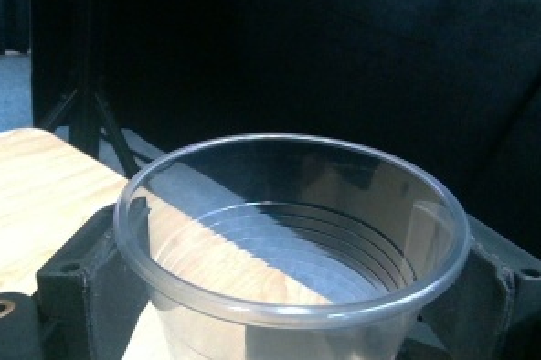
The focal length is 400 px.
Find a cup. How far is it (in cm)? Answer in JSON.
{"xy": [293, 238], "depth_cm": 15.3}
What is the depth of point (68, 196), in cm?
39.4
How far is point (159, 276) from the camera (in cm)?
6.9
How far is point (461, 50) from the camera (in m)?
0.849
